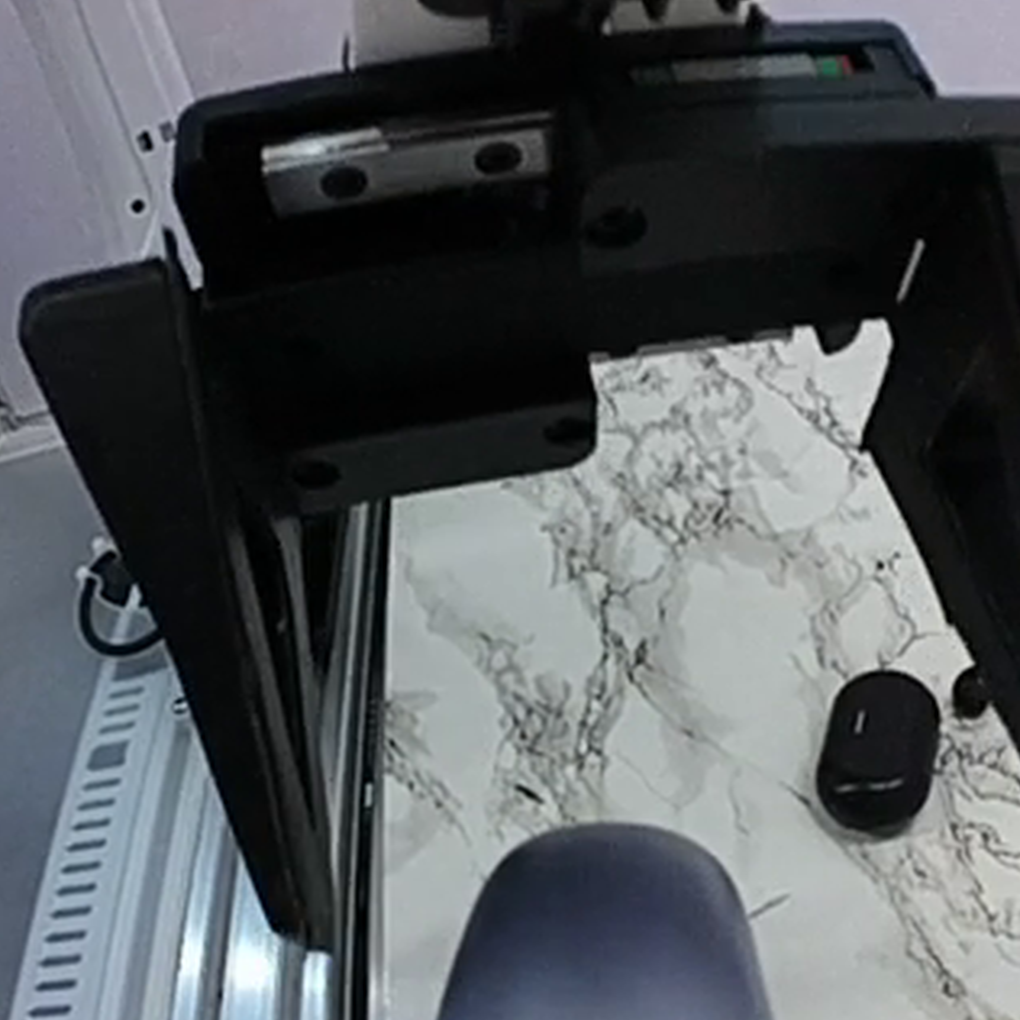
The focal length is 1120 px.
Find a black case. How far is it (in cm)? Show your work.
Pixel: (882, 750)
Edge pixels: (825, 740), (935, 766)
Span in pixels = √((935 - 825)² + (766 - 740)²) = 113 px
Actual span ≈ 3.9 cm
Depth = focal length × actual span / span in pixels = 1120 × 3.9 / 113 = 38.7 cm
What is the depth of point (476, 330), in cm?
15.4
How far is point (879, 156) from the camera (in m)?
0.124
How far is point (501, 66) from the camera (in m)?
0.128
